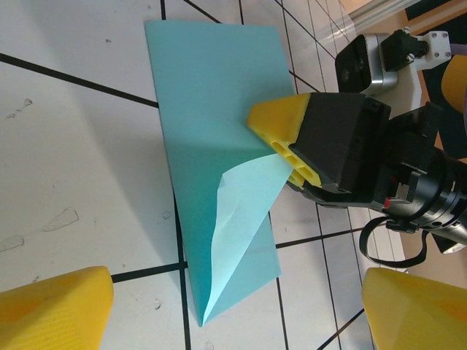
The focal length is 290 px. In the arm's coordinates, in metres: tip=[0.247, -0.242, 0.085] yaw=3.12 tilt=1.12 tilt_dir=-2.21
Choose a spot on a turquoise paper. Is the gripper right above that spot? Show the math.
Turquoise paper: pixel (214, 69)
Where the gripper would land: (115, 282)
Gap right in the picture: about 0.039 m
Gap up in the picture: about 0.141 m
Picture right, in the arm's axes = (cos(yaw), sin(yaw)) = (cos(3.12), sin(3.12)) = (-1.000, 0.022)
Picture up, in the arm's axes = (-sin(yaw), cos(yaw)) = (-0.022, -1.000)
Move = gap right * picture right + gap up * picture up = 0.039 * (-1.000, 0.022) + 0.141 * (-0.022, -1.000) = (-0.042, -0.140) m
Goal = tip + move = (0.247, -0.242) + (-0.042, -0.140) = (0.205, -0.382) m
Distance to move = sqrt((-0.042)^2 + (-0.140)^2) = 0.146 m
Lined up (within 0.02 m)? 0.146 >= 0.02, so no
